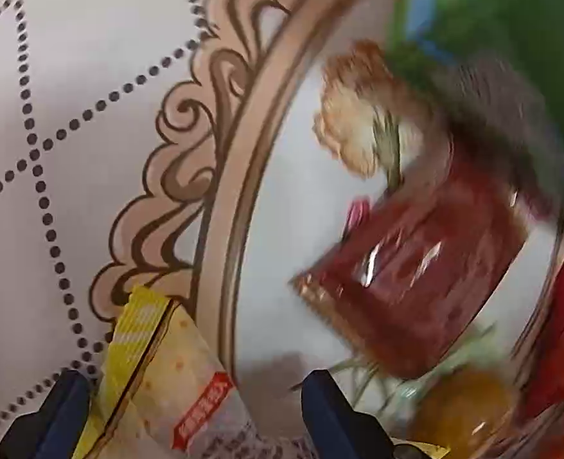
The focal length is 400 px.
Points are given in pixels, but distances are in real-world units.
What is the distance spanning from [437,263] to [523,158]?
0.046 m

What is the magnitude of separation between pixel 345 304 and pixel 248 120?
63 mm

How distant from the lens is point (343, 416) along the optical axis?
3.27 inches

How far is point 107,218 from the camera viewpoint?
0.105m

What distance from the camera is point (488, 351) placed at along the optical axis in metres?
0.145

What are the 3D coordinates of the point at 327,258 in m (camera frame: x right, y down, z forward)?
(0.014, 0.009, 0.121)

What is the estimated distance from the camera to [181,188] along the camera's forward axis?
0.111 m

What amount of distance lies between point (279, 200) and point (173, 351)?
0.177 feet

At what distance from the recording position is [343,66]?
0.393ft

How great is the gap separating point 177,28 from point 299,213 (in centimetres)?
6.9

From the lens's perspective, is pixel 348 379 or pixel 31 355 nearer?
pixel 31 355

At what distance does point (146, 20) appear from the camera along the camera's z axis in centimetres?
10.7

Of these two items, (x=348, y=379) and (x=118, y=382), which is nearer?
(x=118, y=382)

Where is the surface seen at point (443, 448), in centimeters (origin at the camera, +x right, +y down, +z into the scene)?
(6.1, 7.3, 11.5)

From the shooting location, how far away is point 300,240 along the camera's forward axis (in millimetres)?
121

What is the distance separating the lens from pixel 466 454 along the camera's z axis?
11.8 cm

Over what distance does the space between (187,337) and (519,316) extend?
0.140 meters

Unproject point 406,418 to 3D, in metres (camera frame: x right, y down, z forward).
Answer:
(0.051, 0.069, 0.134)

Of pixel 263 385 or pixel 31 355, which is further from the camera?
pixel 263 385

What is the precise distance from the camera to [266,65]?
0.378 feet

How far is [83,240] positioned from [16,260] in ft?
0.074
